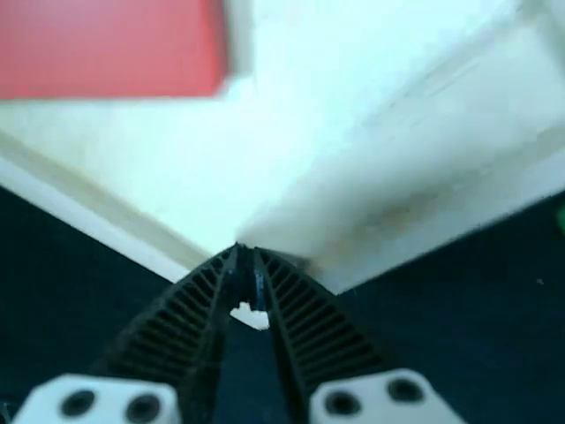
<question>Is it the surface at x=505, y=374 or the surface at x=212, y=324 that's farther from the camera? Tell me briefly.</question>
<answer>The surface at x=505, y=374 is deeper.</answer>
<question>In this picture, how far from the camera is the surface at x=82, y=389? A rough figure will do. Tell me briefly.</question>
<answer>Approximately 7 centimetres.</answer>
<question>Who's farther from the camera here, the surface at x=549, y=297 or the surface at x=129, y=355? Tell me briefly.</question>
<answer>The surface at x=549, y=297, by depth.</answer>
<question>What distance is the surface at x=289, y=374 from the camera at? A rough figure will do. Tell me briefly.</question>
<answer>That's 9 centimetres.</answer>
